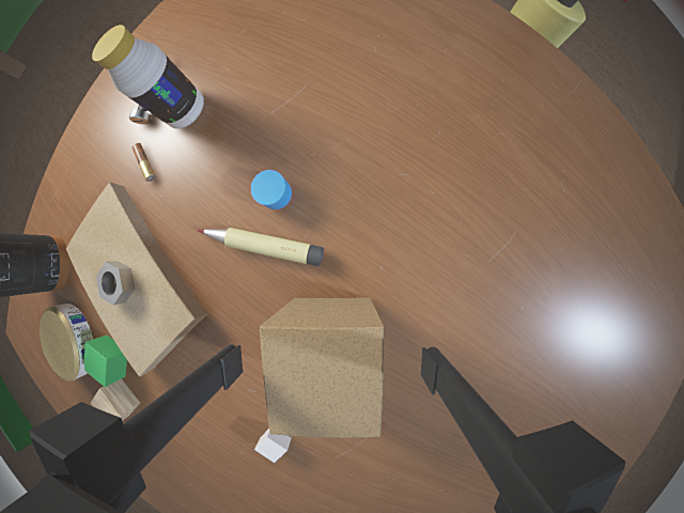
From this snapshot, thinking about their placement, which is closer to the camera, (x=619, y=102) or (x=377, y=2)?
(x=377, y=2)

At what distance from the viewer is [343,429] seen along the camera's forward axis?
13.2cm

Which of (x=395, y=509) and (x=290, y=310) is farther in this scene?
(x=395, y=509)

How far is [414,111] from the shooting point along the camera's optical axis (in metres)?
0.22

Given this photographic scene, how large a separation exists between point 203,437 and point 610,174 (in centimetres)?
51.1

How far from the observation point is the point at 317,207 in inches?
8.84

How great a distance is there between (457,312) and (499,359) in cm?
6.4

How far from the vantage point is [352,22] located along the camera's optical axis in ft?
0.73

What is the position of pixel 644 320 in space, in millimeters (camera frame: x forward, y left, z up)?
(216, -376, -79)

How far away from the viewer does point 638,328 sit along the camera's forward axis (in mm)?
216

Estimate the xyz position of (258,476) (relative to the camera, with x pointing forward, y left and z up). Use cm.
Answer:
(22.8, 8.4, -22.1)

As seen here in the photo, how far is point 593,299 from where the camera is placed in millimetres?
219

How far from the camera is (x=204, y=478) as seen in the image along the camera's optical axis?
0.23 m

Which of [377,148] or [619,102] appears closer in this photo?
[377,148]

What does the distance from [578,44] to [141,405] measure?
87.18 inches

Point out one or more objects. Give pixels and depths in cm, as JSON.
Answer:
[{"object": "bottle", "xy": [149, 77], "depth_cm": 14.8}, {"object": "battery", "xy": [143, 161], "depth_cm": 21.8}, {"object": "cube", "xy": [273, 446], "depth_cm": 20.6}, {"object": "cylinder", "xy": [270, 189], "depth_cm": 20.2}, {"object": "marker", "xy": [267, 245], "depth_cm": 21.1}, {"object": "nut", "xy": [109, 282], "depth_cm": 19.9}]

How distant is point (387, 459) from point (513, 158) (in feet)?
0.97

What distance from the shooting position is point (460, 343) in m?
0.22
